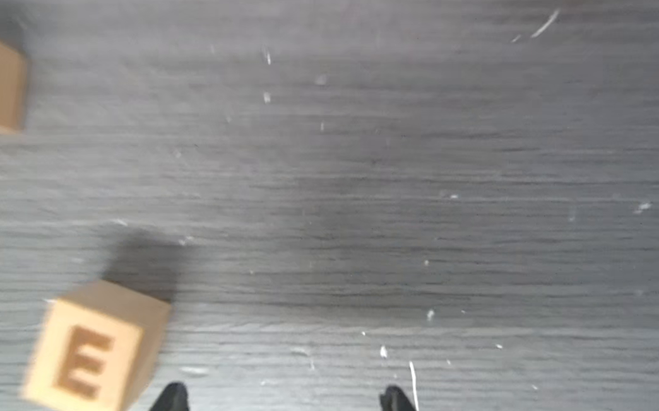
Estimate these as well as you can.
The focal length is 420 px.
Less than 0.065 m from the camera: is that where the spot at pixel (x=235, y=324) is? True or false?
False
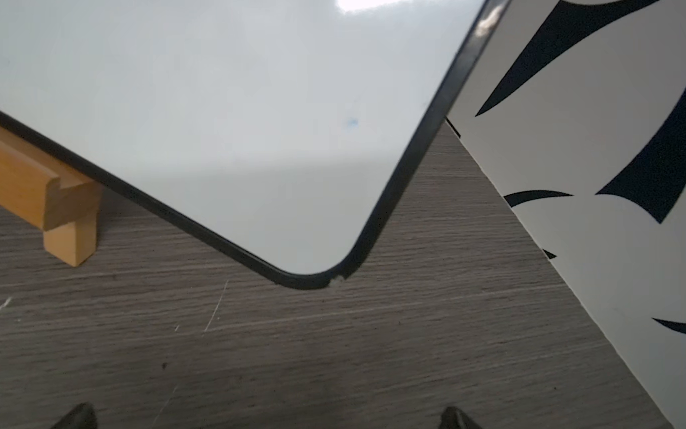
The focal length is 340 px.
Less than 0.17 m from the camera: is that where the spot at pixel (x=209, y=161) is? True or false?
True
